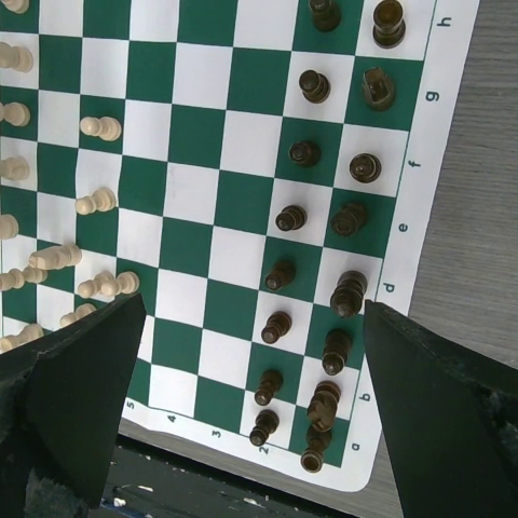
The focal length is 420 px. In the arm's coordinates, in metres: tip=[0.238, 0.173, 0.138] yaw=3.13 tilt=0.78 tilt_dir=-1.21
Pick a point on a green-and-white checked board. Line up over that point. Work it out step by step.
Green-and-white checked board: at (198, 76)
Where the gripper would land: (319, 257)
Gap right in the image ≈ -0.079 m
Gap up in the image ≈ 0.111 m
Image right, in the arm's axes = (cos(yaw), sin(yaw)) = (cos(3.13), sin(3.13)) = (-1.000, 0.012)
Image up, in the arm's axes = (-sin(yaw), cos(yaw)) = (-0.012, -1.000)
Move = gap right × image right + gap up × image up = -0.079 × (-1.000, 0.012) + 0.111 × (-0.012, -1.000) = (0.078, -0.112) m
Goal = tip + move = (0.238, 0.173) + (0.078, -0.112) = (0.316, 0.061) m
Distance to move = √(0.078² + (-0.112)²) = 0.136 m
Lined up before moving (within 0.02 m)? 0.136 ≥ 0.02, so no
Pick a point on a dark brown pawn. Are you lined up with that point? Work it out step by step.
Dark brown pawn: at (272, 380)
Where the gripper would land: (319, 257)
Gap right in the image ≈ -0.028 m
Gap up in the image ≈ -0.084 m
Image right, in the arm's axes = (cos(yaw), sin(yaw)) = (cos(3.13), sin(3.13)) = (-1.000, 0.012)
Image up, in the arm's axes = (-sin(yaw), cos(yaw)) = (-0.012, -1.000)
Move = gap right × image right + gap up × image up = -0.028 × (-1.000, 0.012) + (-0.084) × (-0.012, -1.000) = (0.029, 0.084) m
Goal = tip + move = (0.238, 0.173) + (0.029, 0.084) = (0.267, 0.257) m
Distance to move = √(0.029² + 0.084²) = 0.089 m
Lined up (within 0.02 m)? 0.089 ≥ 0.02, so no
